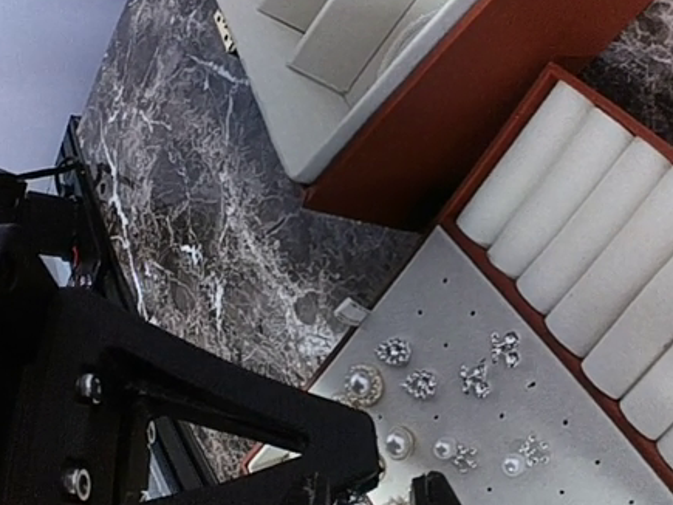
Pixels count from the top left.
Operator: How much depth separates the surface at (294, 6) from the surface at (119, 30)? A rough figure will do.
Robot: 295 millimetres.
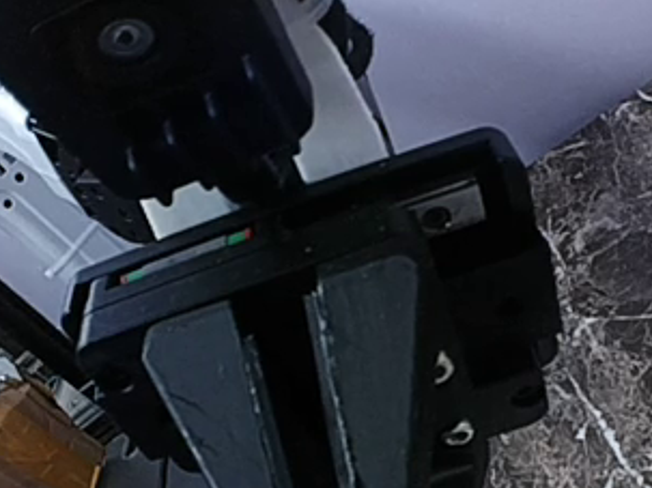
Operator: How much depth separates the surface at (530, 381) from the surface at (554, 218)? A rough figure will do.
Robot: 414 millimetres.
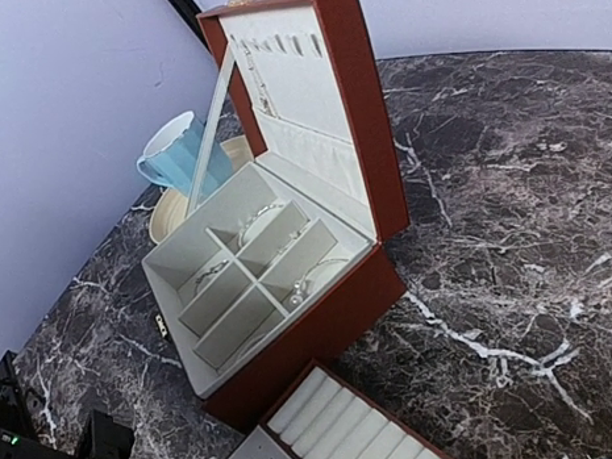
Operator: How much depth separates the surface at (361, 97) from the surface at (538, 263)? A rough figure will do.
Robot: 42 millimetres.
